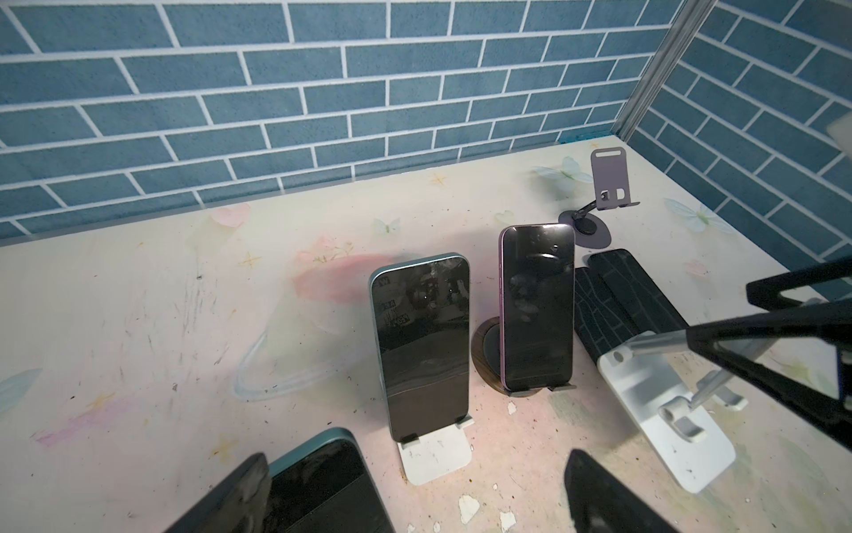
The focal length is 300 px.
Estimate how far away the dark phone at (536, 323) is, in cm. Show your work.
True span: about 14.4 cm
Edges: (536, 224), (536, 387)
Span in the image = 387 - 224 = 163 px
Depth = focal length * true span / span in the image = 300 * 14.4 / 163 = 26.5 cm
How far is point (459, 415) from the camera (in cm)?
25.8
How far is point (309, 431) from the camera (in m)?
0.29
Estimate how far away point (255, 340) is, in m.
0.33
